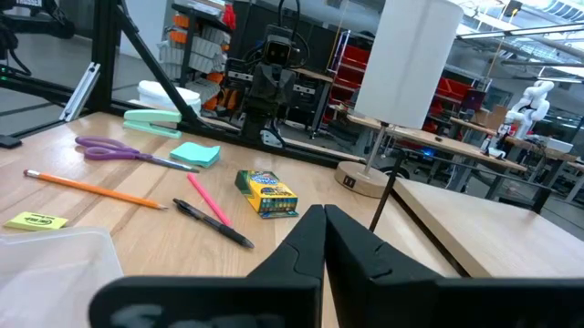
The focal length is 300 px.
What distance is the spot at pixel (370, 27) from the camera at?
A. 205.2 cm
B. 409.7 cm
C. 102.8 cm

B

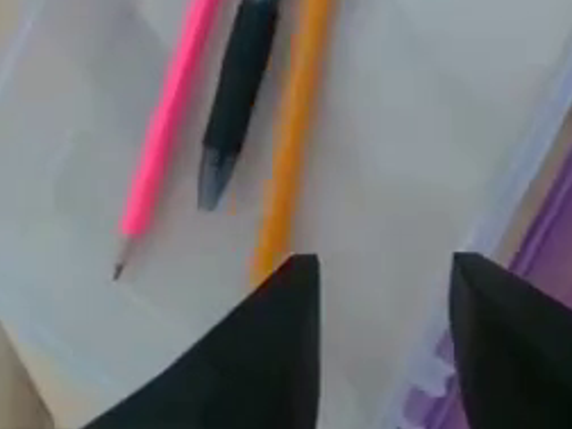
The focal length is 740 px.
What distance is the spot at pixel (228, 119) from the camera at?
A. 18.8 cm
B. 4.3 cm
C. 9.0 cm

A

